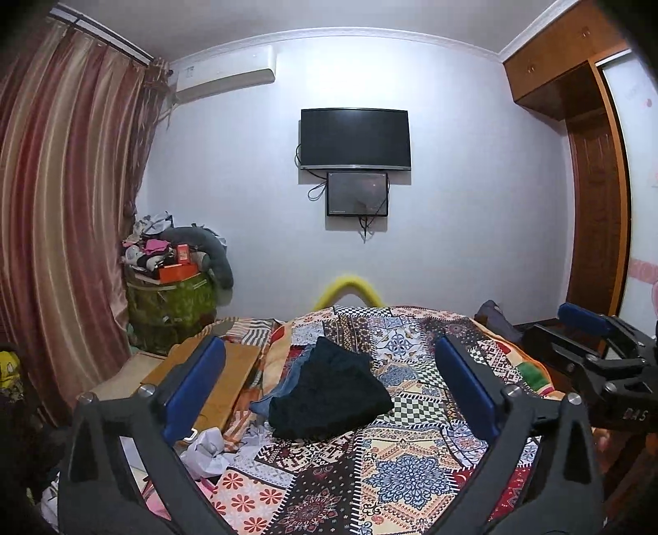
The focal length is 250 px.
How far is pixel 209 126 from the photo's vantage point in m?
1.558

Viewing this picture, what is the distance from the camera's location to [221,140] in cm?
157.8

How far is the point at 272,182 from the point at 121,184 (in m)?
1.160

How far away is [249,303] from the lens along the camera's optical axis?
1.797 m

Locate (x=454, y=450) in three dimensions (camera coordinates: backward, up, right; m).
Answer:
(-0.327, -0.336, 0.226)

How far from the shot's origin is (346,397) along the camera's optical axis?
536 mm

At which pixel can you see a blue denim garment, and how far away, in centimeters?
(288, 379), 62.8 centimeters

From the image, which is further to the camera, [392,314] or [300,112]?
[300,112]

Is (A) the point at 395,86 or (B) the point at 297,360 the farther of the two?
(A) the point at 395,86

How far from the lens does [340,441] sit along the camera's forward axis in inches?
16.53

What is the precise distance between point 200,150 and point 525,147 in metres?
2.633

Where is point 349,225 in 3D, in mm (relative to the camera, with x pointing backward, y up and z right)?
(-1671, 265, 130)

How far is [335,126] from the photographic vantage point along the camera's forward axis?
4.836 ft

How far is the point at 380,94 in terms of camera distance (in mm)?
1479

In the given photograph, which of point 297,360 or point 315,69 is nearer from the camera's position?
point 297,360

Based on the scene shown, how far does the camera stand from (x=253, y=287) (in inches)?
69.83

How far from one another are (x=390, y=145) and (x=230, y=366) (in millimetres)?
1522

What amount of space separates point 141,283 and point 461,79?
9.097ft

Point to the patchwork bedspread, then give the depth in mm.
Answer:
(411, 473), 271 mm
